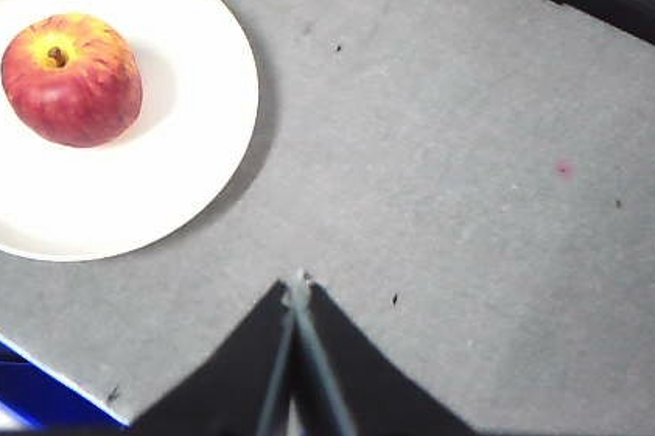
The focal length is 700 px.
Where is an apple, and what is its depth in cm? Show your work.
Position in the image: (70, 81)
Edges: (42, 21), (103, 142)
Size in the image = √((103 − 42)² + (142 − 21)²) = 136 px
Real size ≈ 7.1 cm
Depth = focal length × real size / size in the image = 700 × 7.1 / 136 = 36.5 cm
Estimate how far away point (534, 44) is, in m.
0.462
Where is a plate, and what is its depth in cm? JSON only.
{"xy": [36, 198], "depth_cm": 41.3}
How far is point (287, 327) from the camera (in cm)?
10.6
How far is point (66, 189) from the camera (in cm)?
41.5
